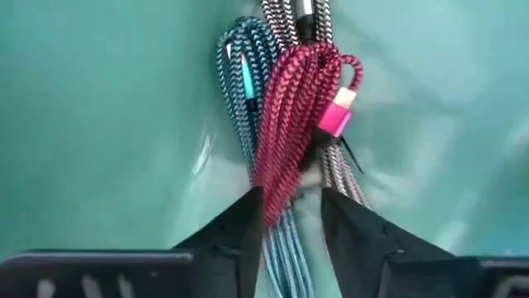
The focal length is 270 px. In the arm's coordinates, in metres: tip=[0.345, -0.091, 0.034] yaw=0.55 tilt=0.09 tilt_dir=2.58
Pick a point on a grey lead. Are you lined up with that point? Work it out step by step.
Grey lead: pixel (335, 169)
Going straight down, the gripper lands at: (291, 193)
Gap right in the image ~ 0.019 m
Gap up in the image ~ 0.010 m
Image right, in the arm's axes = (cos(yaw), sin(yaw)) = (cos(0.55), sin(0.55)) = (0.853, 0.523)
Image up, in the arm's axes = (-sin(yaw), cos(yaw)) = (-0.523, 0.853)
Move = gap right * image right + gap up * image up = 0.019 * (0.853, 0.523) + 0.010 * (-0.523, 0.853) = (0.011, 0.018) m
Goal = tip + move = (0.345, -0.091) + (0.011, 0.018) = (0.356, -0.073) m
Length of the move = sqrt(0.011**2 + 0.018**2) = 0.021 m
Lined up (within 0.02 m)? 0.021 >= 0.02, so no
